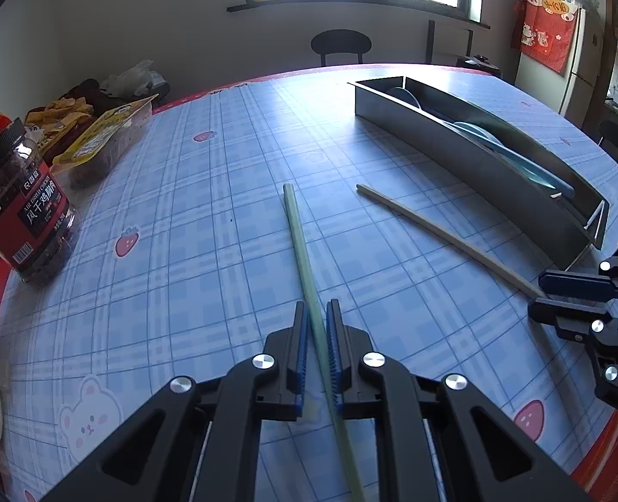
Input: Report the depth value at the desk located at (179, 228). Answer in inches. Roughly is fine. Leave out the unit.
Output: 7
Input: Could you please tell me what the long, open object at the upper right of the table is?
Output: A grey utensil box.
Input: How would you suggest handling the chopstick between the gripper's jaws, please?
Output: Please grip it gently near its middle and lift it slowly so it stays balanced.
Input: So how far away from us is point (411, 226) in this picture? Answer in inches. Roughly is fine. Leave out the unit.
Output: 6
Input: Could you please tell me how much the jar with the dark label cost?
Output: Sorry, the photo can't show its price.
